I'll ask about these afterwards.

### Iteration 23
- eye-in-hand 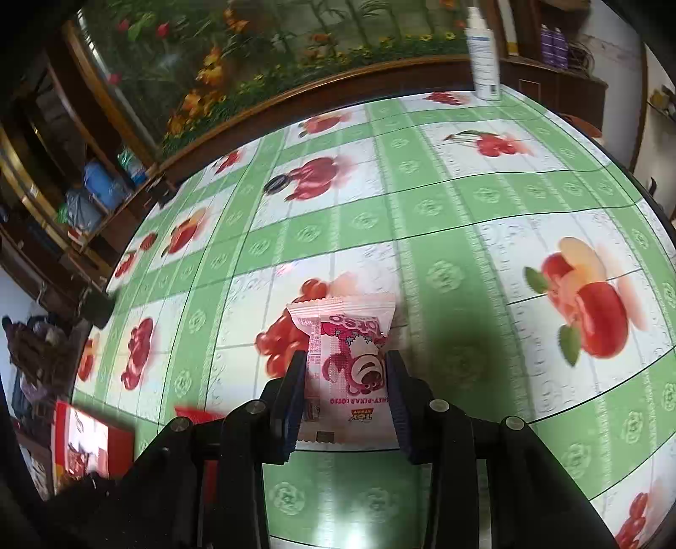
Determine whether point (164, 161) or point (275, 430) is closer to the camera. point (275, 430)
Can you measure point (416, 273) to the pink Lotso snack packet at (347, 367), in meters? 0.085

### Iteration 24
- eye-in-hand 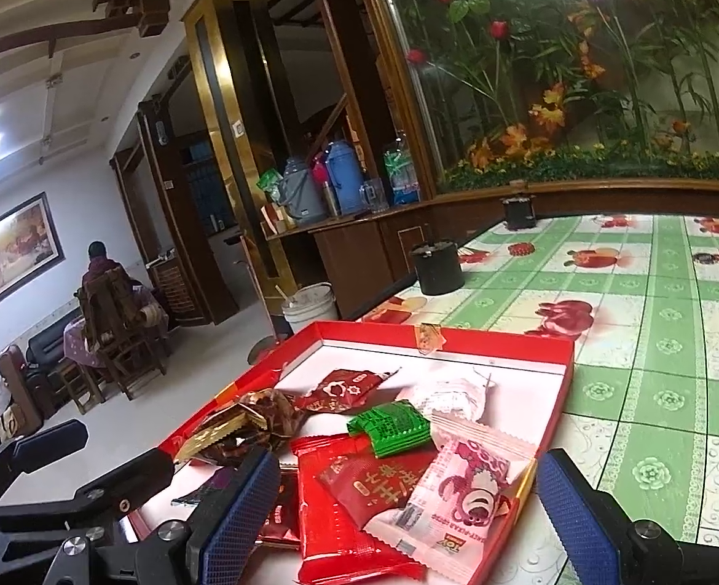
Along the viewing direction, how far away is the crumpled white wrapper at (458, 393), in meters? 0.222
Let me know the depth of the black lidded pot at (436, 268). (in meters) 0.456
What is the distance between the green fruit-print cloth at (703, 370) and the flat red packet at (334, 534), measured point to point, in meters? 0.269
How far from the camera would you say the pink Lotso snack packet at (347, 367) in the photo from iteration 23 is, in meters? 0.104
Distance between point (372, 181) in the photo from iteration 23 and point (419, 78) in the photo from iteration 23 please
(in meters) 0.962
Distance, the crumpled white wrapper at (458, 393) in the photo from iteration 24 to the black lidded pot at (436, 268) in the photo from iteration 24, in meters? 0.254
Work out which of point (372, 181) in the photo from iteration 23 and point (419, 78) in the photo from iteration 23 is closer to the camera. point (372, 181) in the photo from iteration 23
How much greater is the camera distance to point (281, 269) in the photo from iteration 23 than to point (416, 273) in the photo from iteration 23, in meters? 0.040
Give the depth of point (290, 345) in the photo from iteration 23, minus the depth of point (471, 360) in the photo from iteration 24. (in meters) -0.126
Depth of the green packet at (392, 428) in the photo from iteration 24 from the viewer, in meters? 0.191
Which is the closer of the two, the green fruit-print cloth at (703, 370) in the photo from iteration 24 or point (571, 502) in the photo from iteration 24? point (571, 502) in the photo from iteration 24
